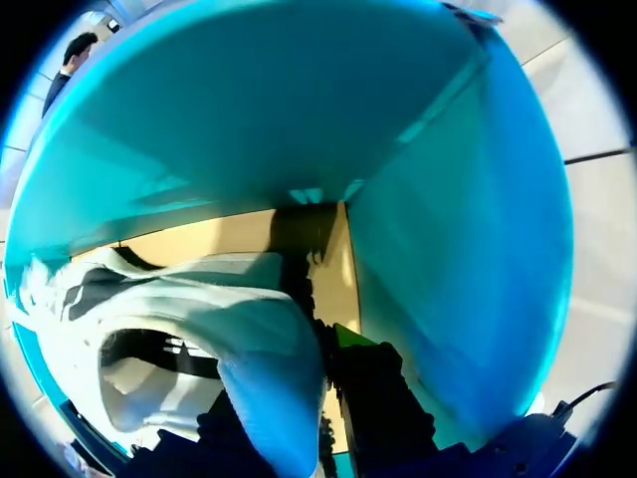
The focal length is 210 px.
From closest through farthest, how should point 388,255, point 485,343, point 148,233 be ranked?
point 485,343
point 388,255
point 148,233

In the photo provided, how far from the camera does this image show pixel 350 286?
151 millimetres

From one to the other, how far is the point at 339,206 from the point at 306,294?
0.219 ft

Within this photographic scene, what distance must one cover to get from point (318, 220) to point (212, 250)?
8.2cm

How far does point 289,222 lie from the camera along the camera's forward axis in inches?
5.77

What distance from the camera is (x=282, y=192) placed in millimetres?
110

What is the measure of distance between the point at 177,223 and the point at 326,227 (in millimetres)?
112

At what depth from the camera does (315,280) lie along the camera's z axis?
0.491 feet

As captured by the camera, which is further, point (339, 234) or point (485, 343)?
point (339, 234)

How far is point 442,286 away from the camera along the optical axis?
0.161 ft

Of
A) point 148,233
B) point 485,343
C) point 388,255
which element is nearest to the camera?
point 485,343

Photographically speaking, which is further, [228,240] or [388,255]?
[228,240]

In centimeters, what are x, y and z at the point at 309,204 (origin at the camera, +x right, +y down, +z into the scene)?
(-0.5, -2.7, 14.5)

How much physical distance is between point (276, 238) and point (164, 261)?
9.9 cm

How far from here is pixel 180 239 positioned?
142 millimetres

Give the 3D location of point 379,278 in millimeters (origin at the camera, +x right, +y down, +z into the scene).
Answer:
(32, 17, 102)

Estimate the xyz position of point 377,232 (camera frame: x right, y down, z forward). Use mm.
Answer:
(29, -5, 96)

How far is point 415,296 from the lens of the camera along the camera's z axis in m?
0.066

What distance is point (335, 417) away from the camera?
0.507 feet

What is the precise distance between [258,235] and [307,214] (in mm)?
38

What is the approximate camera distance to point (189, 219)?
129mm

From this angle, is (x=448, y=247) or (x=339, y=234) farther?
(x=339, y=234)

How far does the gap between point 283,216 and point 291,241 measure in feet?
0.060
